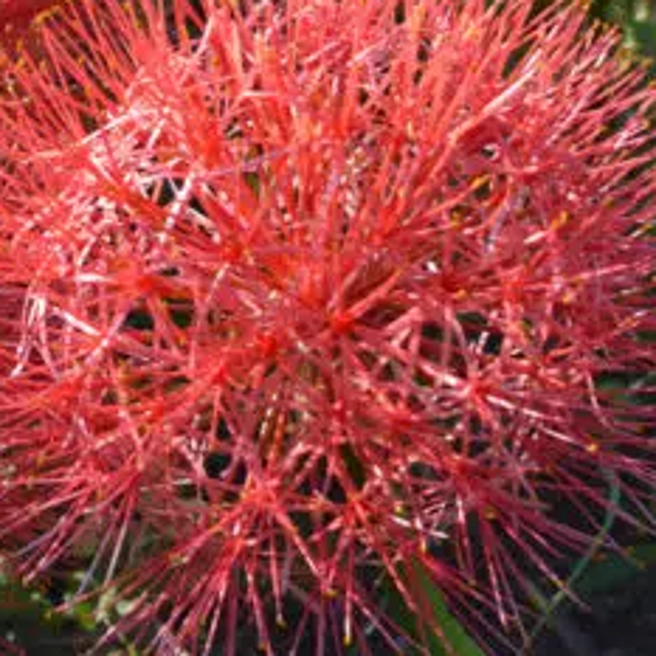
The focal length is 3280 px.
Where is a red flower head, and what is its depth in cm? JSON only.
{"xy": [333, 285], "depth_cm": 69.4}
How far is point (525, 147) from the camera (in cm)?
72.1
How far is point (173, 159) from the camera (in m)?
0.716
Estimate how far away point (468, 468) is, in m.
0.711
